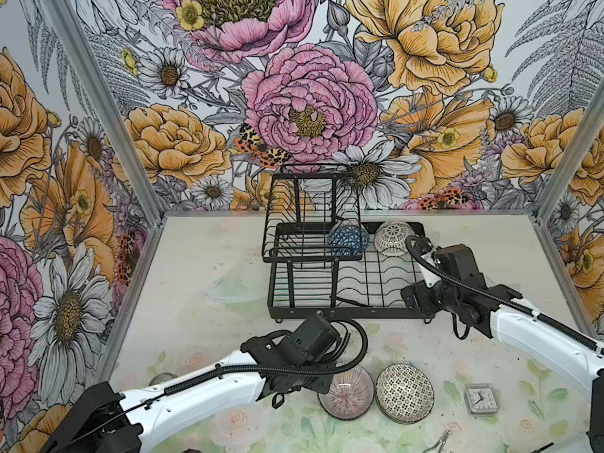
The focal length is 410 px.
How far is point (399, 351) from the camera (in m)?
0.956
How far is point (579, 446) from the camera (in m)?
0.543
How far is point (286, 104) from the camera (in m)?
1.007
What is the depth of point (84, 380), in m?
0.928
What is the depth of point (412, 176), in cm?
118.0
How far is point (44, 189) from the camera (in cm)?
79.7
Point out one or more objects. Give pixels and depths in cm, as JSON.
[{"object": "blue patterned bowl", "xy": [348, 237], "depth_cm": 113.2}, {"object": "white red diamond bowl", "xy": [390, 236], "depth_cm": 113.2}, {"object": "purple striped bowl", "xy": [349, 397], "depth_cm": 85.4}, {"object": "small clear square clock", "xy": [481, 398], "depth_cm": 85.8}, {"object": "black wire dish rack", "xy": [342, 265], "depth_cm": 109.0}, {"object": "black white dotted bowl", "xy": [405, 394], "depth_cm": 85.7}]
